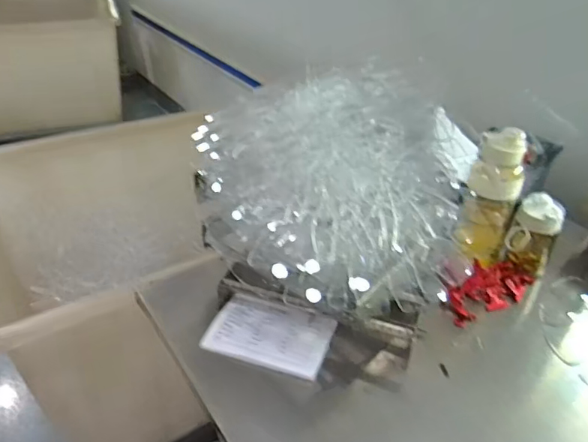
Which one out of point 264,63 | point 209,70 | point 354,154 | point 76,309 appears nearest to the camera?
point 354,154

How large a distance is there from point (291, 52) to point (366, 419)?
1685mm

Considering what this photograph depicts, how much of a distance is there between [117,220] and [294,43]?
1132 millimetres

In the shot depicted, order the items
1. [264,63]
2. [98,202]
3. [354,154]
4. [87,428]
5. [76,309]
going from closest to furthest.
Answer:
[354,154]
[76,309]
[87,428]
[98,202]
[264,63]

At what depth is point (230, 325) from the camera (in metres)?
0.788

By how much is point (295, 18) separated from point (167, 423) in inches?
62.35

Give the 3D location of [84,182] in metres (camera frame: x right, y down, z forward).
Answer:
(-0.611, -0.112, 1.511)

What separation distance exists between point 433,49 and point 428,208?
1069 mm

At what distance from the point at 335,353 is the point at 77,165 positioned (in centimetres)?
98.5

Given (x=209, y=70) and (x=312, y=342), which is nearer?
(x=312, y=342)

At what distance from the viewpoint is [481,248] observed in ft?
3.038

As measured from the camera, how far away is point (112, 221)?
1.410 meters

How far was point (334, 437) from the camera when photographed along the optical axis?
867mm

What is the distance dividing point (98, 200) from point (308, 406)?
1.035m

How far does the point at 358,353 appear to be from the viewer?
3.048 ft

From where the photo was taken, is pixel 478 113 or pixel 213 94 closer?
pixel 478 113

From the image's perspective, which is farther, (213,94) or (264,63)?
(213,94)

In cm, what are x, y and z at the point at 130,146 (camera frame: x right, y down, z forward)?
(-50.1, -22.9, 159.1)

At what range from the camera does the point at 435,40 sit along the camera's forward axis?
5.052ft

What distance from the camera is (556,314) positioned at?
91.0cm

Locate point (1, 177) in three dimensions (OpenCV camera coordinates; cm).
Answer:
(-81.1, -12.1, 144.2)

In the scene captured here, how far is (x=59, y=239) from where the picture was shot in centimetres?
129.6

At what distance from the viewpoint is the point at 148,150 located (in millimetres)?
1609
